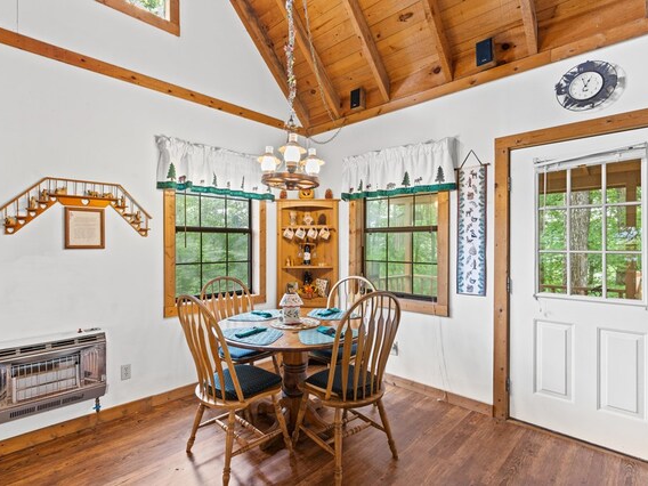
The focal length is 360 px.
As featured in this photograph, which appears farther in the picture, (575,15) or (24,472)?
(575,15)

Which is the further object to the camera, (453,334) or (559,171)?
(453,334)

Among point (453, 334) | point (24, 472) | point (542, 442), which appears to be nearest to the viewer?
point (24, 472)

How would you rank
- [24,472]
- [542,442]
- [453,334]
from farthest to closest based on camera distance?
1. [453,334]
2. [542,442]
3. [24,472]

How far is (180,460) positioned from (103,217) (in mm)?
1859

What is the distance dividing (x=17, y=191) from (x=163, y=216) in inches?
40.2

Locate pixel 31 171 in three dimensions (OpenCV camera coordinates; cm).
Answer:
(-205, -50, 245)

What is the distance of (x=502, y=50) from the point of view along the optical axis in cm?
295

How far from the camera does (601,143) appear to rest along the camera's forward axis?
2.50 meters

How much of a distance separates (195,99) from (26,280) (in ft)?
6.79

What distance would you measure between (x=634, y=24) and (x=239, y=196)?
10.9ft

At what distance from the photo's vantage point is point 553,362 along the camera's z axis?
8.79 ft

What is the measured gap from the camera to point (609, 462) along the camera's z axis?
91.2 inches

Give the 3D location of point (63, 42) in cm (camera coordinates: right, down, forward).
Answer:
(-194, -149, 261)

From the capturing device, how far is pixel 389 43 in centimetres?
347

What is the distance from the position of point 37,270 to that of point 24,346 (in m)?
0.51

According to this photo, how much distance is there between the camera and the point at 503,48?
295 centimetres

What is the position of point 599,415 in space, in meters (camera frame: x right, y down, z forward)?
(1.86, 1.17, 2.48)

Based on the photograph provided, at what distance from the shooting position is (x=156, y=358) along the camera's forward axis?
3093mm

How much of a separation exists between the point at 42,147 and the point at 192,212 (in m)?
1.27

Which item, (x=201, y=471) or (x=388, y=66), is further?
(x=388, y=66)

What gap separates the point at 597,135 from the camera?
8.23 ft

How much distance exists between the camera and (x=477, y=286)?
10.0 ft
